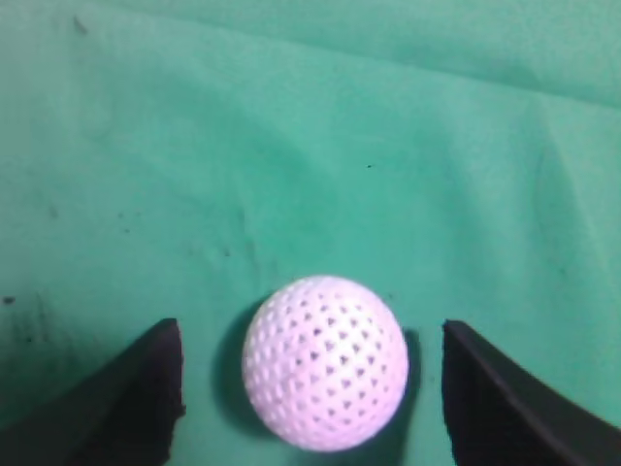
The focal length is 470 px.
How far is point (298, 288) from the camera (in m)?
0.11
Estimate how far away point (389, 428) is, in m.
0.15
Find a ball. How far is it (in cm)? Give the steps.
Position in the image: (326, 362)
Edges: (242, 349), (406, 377)
Size in the image = sqrt((406 - 242)**2 + (377 - 349)**2) = 166 px
True size ~ 4.0 cm
Distance from the camera = focal length * true size / size in the image = 470 * 4.0 / 166 = 11.3 cm
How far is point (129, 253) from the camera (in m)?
0.14
